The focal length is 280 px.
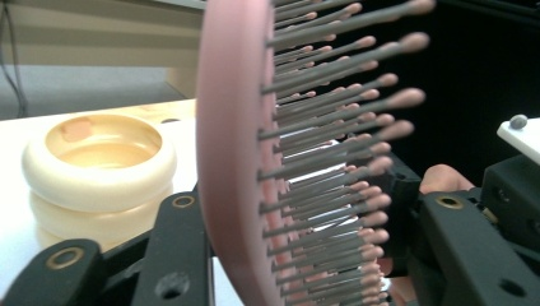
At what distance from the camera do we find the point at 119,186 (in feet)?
0.600

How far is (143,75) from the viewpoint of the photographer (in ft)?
7.304

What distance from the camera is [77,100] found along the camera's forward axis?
5.483 ft

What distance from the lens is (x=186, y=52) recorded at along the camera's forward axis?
1.701 metres

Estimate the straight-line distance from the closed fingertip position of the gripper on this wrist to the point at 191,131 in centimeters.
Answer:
35.9

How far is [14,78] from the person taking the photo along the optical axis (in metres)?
1.191

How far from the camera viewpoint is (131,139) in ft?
0.813

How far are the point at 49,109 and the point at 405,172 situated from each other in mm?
1897

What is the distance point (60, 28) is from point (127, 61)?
325mm

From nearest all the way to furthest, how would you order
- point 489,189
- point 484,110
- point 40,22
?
point 489,189
point 484,110
point 40,22

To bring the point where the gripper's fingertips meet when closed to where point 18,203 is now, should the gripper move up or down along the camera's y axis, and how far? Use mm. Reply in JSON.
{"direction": "down", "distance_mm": 45}

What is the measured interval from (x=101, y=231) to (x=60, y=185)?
4.4 centimetres

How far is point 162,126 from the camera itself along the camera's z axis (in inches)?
17.04

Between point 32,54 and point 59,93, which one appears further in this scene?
point 59,93

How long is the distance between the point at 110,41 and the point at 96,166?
1.409 meters

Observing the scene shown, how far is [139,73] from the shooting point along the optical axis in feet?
7.342

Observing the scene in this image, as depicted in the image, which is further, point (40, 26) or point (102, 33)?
point (102, 33)

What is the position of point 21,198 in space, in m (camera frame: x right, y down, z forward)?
(-0.234, 0.042, 0.258)

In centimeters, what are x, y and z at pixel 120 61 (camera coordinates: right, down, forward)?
(-79.5, -48.5, 146.0)

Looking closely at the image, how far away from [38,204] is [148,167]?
0.079 meters

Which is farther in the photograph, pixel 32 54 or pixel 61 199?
pixel 32 54

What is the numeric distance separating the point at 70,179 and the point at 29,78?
2139mm

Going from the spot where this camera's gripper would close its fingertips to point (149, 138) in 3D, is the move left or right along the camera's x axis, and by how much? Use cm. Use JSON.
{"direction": "left", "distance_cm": 11.5}

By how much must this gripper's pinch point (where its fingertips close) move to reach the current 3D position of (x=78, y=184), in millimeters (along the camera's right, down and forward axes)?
(-132, 18, 63)

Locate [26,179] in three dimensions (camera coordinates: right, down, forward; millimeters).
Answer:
(-160, 17, 180)

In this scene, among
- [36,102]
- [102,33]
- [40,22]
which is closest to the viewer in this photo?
[40,22]

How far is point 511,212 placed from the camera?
0.424ft
